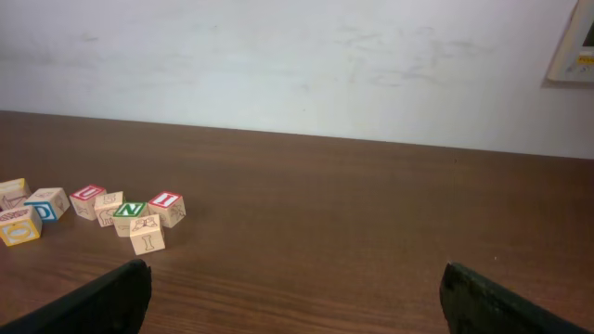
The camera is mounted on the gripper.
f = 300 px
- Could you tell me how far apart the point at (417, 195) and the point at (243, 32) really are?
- 41.9 cm
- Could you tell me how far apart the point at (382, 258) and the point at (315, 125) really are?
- 35.1 cm
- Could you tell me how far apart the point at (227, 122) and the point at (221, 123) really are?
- 1.6 cm
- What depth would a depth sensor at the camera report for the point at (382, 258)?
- 33.6 cm
